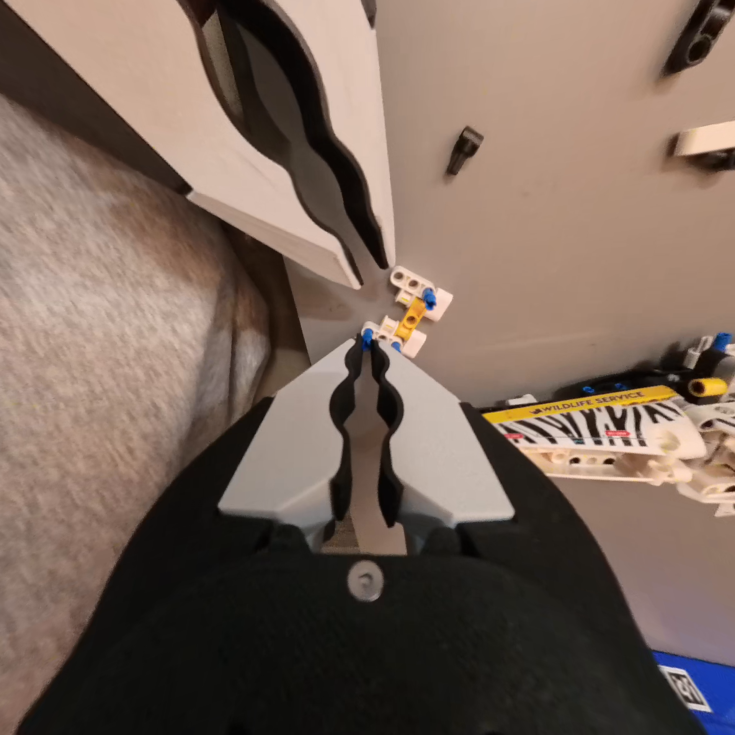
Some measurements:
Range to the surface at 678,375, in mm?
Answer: ~148 millimeters.
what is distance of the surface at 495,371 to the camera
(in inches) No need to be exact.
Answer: ~7 inches.
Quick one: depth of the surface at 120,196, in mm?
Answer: ~125 millimeters.
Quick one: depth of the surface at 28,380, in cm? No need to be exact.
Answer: ~11 centimeters.
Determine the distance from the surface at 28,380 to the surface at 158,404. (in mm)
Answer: ~40 millimeters.
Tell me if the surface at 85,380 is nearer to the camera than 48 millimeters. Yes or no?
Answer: No.
